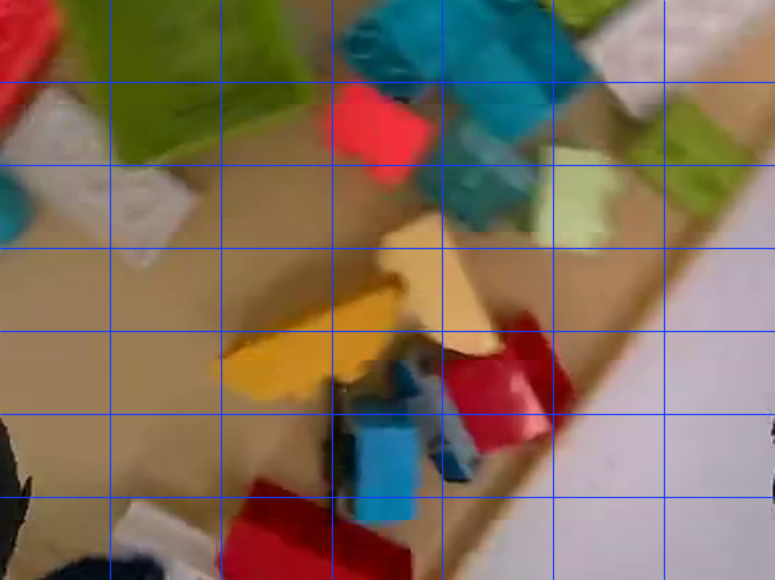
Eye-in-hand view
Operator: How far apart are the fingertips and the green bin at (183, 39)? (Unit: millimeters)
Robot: 179 millimetres
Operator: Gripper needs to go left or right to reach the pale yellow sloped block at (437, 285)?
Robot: Right
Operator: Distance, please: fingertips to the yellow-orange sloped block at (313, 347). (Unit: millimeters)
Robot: 157 millimetres
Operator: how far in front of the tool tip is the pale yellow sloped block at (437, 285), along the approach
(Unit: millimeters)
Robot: 137 millimetres
